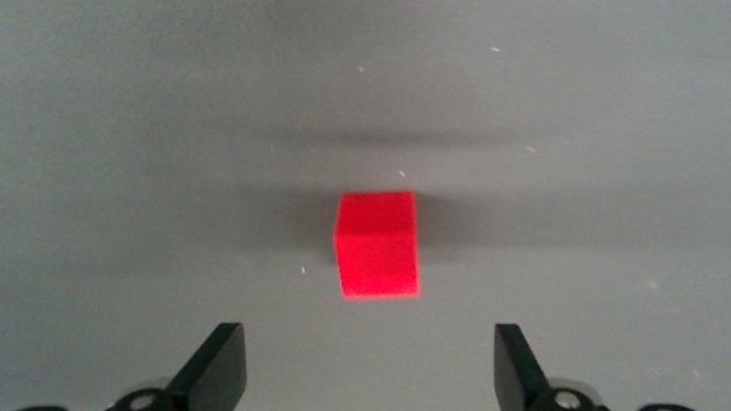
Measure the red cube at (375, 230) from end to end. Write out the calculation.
Physical size ≈ 4.9 cm
Edge pixels: (374, 191), (377, 297)
Apparent size = √((377 − 374)² + (297 − 191)²) = 106 px
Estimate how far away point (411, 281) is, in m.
0.217
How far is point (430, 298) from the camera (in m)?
0.268
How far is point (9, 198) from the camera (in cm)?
23.8
